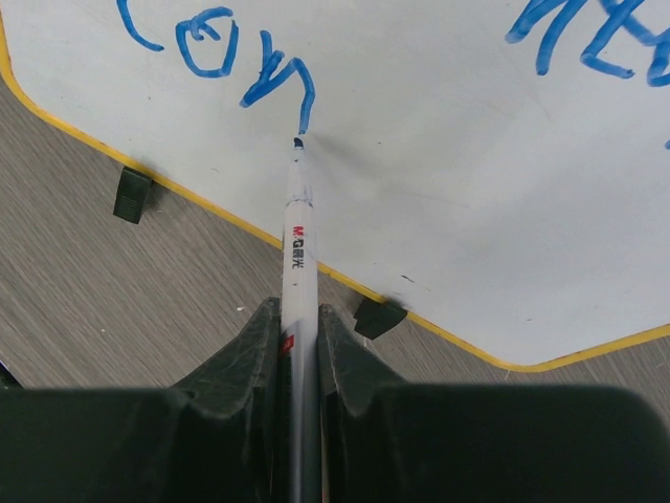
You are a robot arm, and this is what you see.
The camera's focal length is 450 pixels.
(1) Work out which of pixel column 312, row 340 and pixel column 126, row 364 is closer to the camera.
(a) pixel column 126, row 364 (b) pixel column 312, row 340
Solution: b
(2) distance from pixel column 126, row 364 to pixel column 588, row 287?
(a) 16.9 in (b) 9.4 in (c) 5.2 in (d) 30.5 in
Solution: b
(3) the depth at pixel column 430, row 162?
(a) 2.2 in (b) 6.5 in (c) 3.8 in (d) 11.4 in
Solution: b
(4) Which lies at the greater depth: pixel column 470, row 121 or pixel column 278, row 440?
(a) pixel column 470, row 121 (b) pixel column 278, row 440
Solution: a
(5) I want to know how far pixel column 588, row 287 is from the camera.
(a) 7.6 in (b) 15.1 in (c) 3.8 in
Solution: a
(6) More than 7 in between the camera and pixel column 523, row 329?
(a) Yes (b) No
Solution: a
